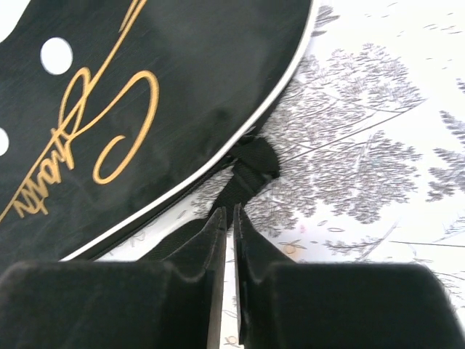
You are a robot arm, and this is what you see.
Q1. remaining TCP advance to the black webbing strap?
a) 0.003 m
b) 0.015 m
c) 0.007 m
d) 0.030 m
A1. d

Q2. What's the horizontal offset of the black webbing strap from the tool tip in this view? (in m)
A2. 0.015 m right

